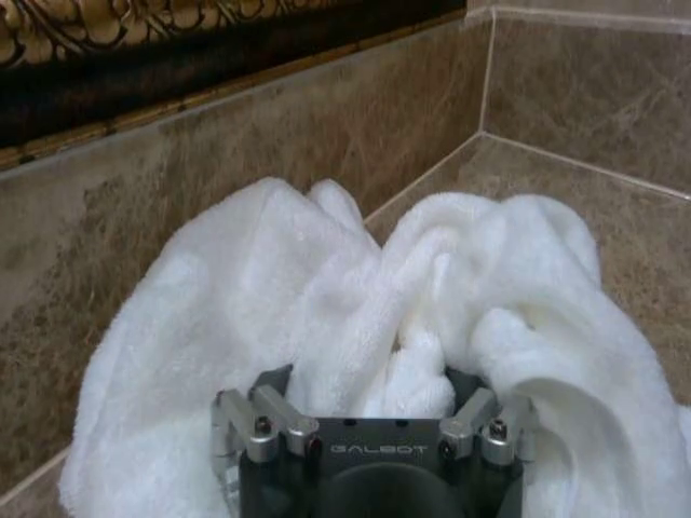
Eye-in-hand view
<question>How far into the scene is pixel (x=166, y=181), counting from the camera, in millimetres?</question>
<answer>192 millimetres</answer>
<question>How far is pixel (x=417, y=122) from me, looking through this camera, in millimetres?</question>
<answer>349 millimetres</answer>
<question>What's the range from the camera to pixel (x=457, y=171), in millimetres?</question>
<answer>403 millimetres</answer>
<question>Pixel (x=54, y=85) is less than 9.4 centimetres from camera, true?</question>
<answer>no</answer>
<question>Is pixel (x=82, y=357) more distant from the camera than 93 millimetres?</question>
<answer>yes</answer>
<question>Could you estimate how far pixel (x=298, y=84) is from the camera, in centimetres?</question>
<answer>23.4 centimetres</answer>
